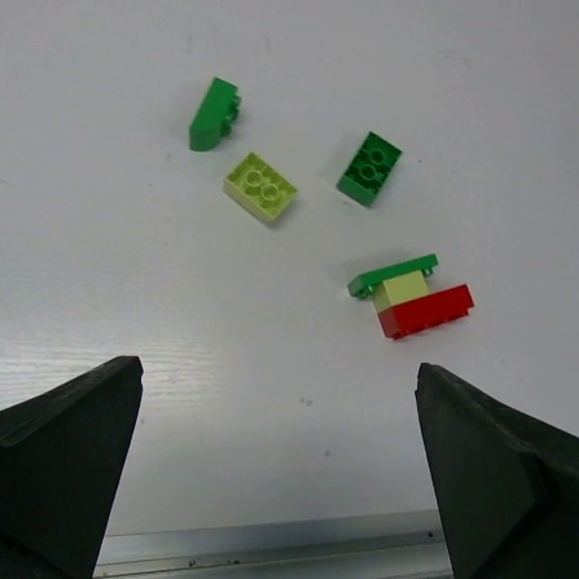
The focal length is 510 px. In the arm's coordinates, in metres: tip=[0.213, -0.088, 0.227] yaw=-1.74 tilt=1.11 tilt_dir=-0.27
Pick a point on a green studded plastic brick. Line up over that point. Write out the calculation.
Green studded plastic brick: pixel (367, 174)
Going straight down, the gripper lands at: (224, 405)
Gap right in the image ≈ 0.103 m
Gap up in the image ≈ 0.180 m
Image right, in the arm's axes = (cos(yaw), sin(yaw)) = (cos(-1.74), sin(-1.74)) = (-0.168, -0.986)
Image up, in the arm's axes = (-sin(yaw), cos(yaw)) = (0.986, -0.168)
Move = gap right · image right + gap up · image up = 0.103 · (-0.168, -0.986) + 0.180 · (0.986, -0.168) = (0.160, -0.132) m
Goal = tip + move = (0.213, -0.088) + (0.160, -0.132) = (0.373, -0.220) m
Length of the move = √(0.160² + (-0.132)²) = 0.207 m
Lined up before the move (within 0.02 m)? 0.207 ≥ 0.02, so no
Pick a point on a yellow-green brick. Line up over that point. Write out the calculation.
Yellow-green brick: pixel (398, 290)
Going straight down, the gripper lands at: (224, 405)
Gap right in the image ≈ 0.119 m
Gap up in the image ≈ 0.082 m
Image right, in the arm's axes = (cos(yaw), sin(yaw)) = (cos(-1.74), sin(-1.74)) = (-0.168, -0.986)
Image up, in the arm's axes = (-sin(yaw), cos(yaw)) = (0.986, -0.168)
Move = gap right · image right + gap up · image up = 0.119 · (-0.168, -0.986) + 0.082 · (0.986, -0.168) = (0.061, -0.131) m
Goal = tip + move = (0.213, -0.088) + (0.061, -0.131) = (0.274, -0.219) m
Length of the move = √(0.061² + (-0.131)²) = 0.145 m
Lined up before the move (within 0.02 m)? 0.145 ≥ 0.02, so no
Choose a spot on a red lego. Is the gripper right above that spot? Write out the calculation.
Red lego: pixel (402, 320)
Going straight down, the gripper lands at: (224, 405)
Gap right in the image ≈ 0.122 m
Gap up in the image ≈ 0.060 m
Image right, in the arm's axes = (cos(yaw), sin(yaw)) = (cos(-1.74), sin(-1.74)) = (-0.168, -0.986)
Image up, in the arm's axes = (-sin(yaw), cos(yaw)) = (0.986, -0.168)
Move = gap right · image right + gap up · image up = 0.122 · (-0.168, -0.986) + 0.060 · (0.986, -0.168) = (0.039, -0.130) m
Goal = tip + move = (0.213, -0.088) + (0.039, -0.130) = (0.252, -0.218) m
Length of the move = √(0.039² + (-0.130)²) = 0.136 m
Lined up (within 0.02 m)? 0.136 ≥ 0.02, so no
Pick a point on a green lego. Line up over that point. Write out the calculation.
Green lego: pixel (362, 288)
Going straight down, the gripper lands at: (224, 405)
Gap right in the image ≈ 0.093 m
Gap up in the image ≈ 0.084 m
Image right, in the arm's axes = (cos(yaw), sin(yaw)) = (cos(-1.74), sin(-1.74)) = (-0.168, -0.986)
Image up, in the arm's axes = (-sin(yaw), cos(yaw)) = (0.986, -0.168)
Move = gap right · image right + gap up · image up = 0.093 · (-0.168, -0.986) + 0.084 · (0.986, -0.168) = (0.067, -0.106) m
Goal = tip + move = (0.213, -0.088) + (0.067, -0.106) = (0.280, -0.194) m
Length of the move = √(0.067² + (-0.106)²) = 0.125 m
Lined up before the move (within 0.02 m)? 0.125 ≥ 0.02, so no
